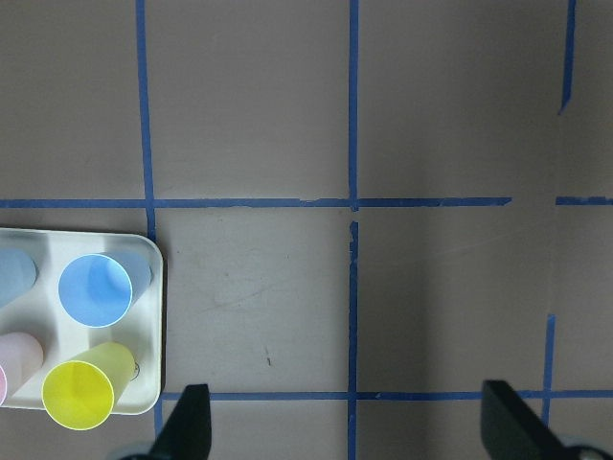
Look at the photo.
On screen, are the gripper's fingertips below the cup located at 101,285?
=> yes
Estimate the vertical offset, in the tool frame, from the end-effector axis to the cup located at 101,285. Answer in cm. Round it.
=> down by 4 centimetres
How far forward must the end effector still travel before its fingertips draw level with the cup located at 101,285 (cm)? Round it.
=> about 34 centimetres
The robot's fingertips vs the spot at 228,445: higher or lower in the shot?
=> higher
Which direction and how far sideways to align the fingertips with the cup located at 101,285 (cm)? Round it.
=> left by 25 centimetres
